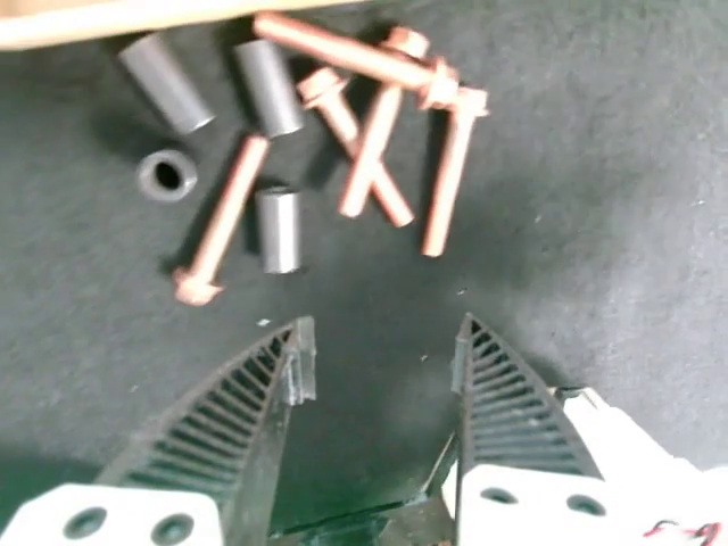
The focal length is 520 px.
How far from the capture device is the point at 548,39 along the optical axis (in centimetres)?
21.0

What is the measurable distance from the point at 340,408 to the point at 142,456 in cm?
17.5

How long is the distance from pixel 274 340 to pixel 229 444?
0.108 feet

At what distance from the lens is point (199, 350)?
236 millimetres

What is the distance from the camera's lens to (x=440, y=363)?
251mm

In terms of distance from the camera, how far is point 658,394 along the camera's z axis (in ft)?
0.879

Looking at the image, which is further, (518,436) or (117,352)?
(117,352)

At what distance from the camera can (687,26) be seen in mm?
213

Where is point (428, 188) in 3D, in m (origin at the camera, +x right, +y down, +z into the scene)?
(0.034, -0.034, 0.226)

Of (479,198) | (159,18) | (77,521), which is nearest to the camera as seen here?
(77,521)

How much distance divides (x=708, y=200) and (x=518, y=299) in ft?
0.323

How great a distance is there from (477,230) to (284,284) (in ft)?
0.296

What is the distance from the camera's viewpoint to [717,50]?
0.217 meters

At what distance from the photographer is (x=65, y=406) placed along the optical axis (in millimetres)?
238

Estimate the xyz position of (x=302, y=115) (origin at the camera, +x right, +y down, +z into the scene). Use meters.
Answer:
(-0.020, -0.060, 0.209)

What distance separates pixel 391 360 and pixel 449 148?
0.334 feet

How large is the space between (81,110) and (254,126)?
0.067 metres

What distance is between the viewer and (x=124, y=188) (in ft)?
0.701

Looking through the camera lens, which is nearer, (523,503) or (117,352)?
(523,503)

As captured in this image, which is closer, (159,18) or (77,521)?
(77,521)

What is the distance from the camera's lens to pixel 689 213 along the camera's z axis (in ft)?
0.794

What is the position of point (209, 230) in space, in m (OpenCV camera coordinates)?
(-0.058, -0.014, 0.211)

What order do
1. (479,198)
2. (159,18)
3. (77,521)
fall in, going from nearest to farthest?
(77,521) → (159,18) → (479,198)
